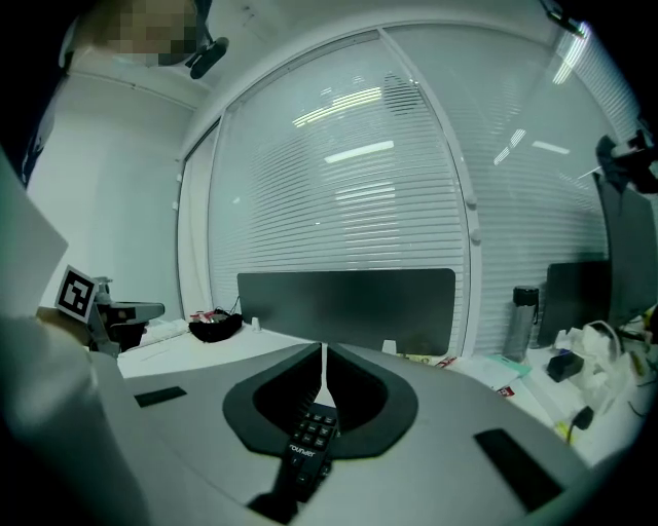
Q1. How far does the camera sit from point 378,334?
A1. 40.1cm

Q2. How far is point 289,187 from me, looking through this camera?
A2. 56.8cm

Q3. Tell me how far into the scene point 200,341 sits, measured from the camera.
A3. 48.0cm

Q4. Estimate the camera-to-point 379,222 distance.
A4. 42.9cm

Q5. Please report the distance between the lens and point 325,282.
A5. 46.0cm

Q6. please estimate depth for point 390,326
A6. 38.6cm

